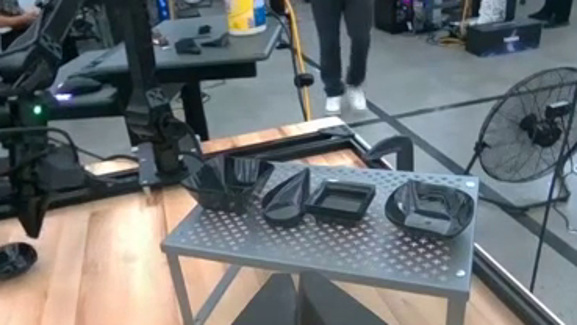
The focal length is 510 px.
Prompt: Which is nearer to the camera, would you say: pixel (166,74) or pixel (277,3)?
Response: Pixel (166,74).

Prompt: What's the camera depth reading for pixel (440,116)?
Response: Approximately 325 centimeters.

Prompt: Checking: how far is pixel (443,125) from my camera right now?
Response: Approximately 312 centimeters.

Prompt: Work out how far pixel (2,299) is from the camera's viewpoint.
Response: Approximately 69 centimeters.

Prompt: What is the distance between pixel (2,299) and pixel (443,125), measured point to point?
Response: Approximately 280 centimeters.

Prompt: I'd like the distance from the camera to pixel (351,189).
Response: Approximately 58 centimeters.

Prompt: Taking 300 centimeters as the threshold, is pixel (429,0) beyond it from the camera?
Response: Yes.

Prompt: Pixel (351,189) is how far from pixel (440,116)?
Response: Approximately 282 centimeters.

